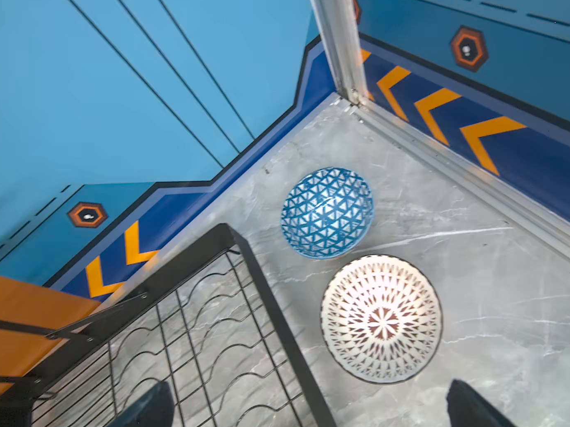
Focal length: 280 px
> If the goal is to get the white lattice bowl located at (380, 303) farther from the photo's vertical midline, should I tap its right or left side?
left
> If I push the white lattice bowl located at (380, 303) from its right side, will it move toward the centre or away from the centre of the photo?
toward the centre
